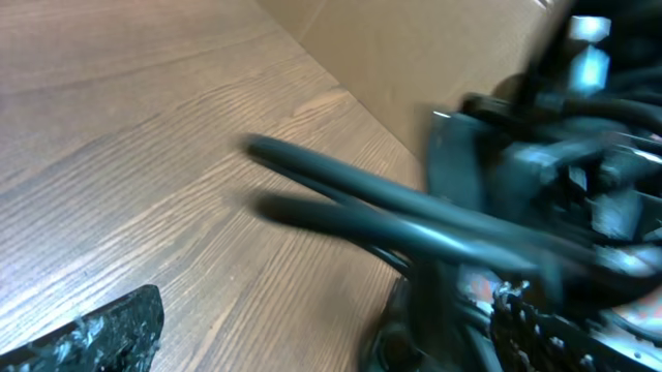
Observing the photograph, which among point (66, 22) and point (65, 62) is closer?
point (65, 62)

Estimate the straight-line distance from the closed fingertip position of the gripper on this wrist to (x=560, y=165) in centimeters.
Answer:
10.5

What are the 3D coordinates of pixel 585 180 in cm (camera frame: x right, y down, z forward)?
(10.1, -0.2, 13.2)

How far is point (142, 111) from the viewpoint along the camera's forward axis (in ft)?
1.669

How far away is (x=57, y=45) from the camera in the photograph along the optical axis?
1.594 ft

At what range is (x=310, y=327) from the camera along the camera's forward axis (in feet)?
1.556

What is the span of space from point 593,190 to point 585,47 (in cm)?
5.8

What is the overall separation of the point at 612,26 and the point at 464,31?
2.234 ft

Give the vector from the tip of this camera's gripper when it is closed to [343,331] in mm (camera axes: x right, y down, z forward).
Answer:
(18, 182, 404)

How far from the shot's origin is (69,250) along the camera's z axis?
361 mm

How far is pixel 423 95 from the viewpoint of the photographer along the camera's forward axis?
824 mm

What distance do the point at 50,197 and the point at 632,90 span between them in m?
0.506

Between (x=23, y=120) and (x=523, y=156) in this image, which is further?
(x=23, y=120)

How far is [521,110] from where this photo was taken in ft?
0.512

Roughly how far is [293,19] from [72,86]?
0.564m

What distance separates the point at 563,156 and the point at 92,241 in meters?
0.445

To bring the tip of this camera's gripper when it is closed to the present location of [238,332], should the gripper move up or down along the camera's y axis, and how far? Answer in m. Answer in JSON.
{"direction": "down", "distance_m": 0.147}

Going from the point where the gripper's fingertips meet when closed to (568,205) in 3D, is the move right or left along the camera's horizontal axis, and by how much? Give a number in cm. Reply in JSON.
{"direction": "right", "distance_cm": 9.2}

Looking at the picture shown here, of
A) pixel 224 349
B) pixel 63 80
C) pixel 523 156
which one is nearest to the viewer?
pixel 523 156

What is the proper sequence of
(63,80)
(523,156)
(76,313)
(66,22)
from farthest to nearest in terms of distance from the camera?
(66,22) > (63,80) > (76,313) > (523,156)

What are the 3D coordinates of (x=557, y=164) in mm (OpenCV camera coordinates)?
(88, -8, 130)

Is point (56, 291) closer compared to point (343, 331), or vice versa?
point (56, 291)

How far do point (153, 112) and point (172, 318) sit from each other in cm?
31.5

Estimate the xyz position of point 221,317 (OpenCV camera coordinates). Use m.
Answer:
(-0.136, 0.162, 0.413)

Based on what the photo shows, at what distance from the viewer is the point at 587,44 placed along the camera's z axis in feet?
0.434

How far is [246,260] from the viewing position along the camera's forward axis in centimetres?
47.3

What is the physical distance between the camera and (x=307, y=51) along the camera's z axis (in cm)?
89.6
